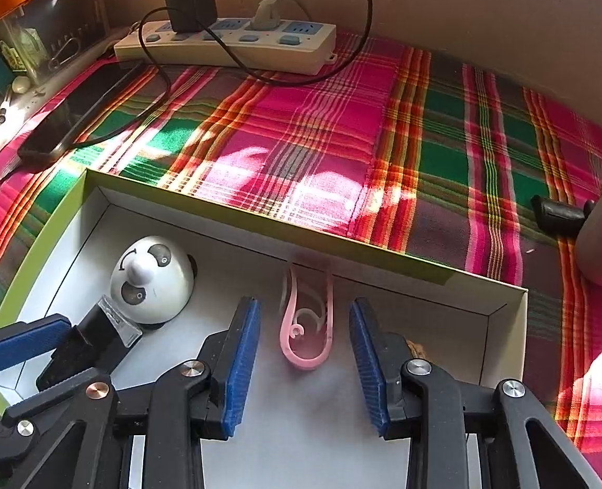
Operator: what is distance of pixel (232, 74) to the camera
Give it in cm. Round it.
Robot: Roughly 26 centimetres
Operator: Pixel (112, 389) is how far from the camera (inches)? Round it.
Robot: Roughly 3 inches
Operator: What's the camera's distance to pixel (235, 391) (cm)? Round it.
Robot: Roughly 8 centimetres
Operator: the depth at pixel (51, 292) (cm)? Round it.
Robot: Roughly 15 centimetres
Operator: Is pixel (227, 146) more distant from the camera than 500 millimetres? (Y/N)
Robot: N
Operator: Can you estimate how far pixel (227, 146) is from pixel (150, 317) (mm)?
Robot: Roughly 124 millimetres
